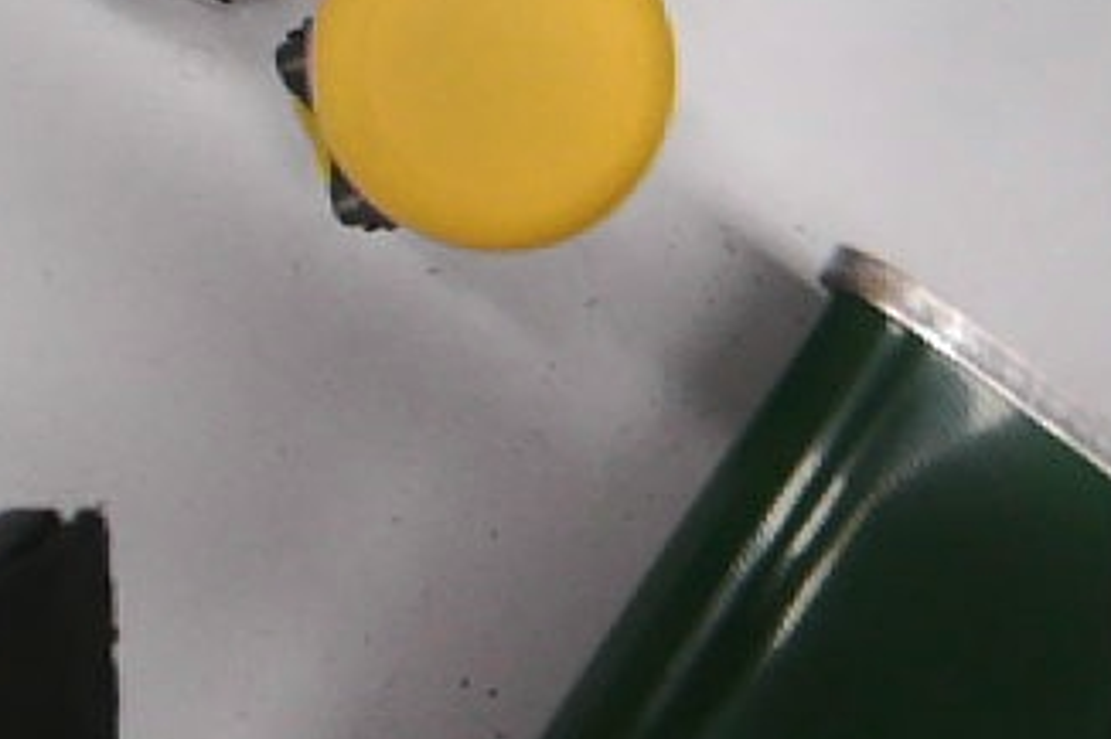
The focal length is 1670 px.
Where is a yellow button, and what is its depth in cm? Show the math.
Pixel: (492, 80)
Edges: (311, 66), (673, 66)
Apparent span = 673 − 311 = 362 px
True span ≈ 3.8 cm
Distance from the camera = focal length × true span / apparent span = 1670 × 3.8 / 362 = 17.5 cm
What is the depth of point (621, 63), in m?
0.176
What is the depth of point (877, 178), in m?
0.261
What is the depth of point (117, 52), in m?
0.239
